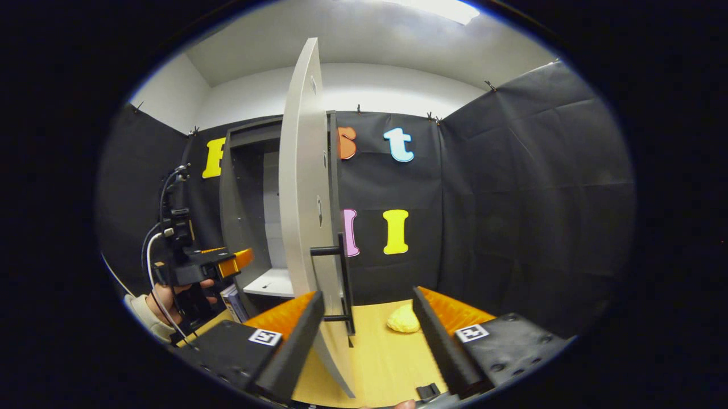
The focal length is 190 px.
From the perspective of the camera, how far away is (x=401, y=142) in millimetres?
1085

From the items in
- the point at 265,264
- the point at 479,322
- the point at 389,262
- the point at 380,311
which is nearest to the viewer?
the point at 479,322

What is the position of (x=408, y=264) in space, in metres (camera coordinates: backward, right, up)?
(-1.092, 0.276, -0.399)

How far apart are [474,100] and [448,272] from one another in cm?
117.4

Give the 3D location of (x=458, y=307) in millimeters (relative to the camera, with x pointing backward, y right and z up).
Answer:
(-93, 61, -73)

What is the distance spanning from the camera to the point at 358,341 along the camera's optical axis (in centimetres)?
58.2

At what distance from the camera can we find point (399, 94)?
1.186 metres

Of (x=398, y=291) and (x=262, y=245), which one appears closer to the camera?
(x=262, y=245)

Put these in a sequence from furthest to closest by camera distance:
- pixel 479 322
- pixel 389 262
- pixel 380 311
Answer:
pixel 389 262, pixel 380 311, pixel 479 322

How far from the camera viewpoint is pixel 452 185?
1009 mm

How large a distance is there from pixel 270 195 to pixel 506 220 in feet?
3.295

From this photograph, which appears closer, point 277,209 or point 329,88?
point 277,209

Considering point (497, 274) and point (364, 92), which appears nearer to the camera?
point (497, 274)

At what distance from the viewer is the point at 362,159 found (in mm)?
1041

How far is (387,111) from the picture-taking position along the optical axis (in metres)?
1.131

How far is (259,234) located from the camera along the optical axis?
60.5cm

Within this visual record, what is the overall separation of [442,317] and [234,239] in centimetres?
58.9

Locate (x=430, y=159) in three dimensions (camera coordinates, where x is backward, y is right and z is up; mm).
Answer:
(-1109, 426, 364)

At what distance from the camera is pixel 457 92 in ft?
4.295

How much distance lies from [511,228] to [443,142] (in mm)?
765

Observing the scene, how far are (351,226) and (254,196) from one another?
1.902 ft

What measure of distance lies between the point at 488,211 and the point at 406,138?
0.714m

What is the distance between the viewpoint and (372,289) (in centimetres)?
106.9
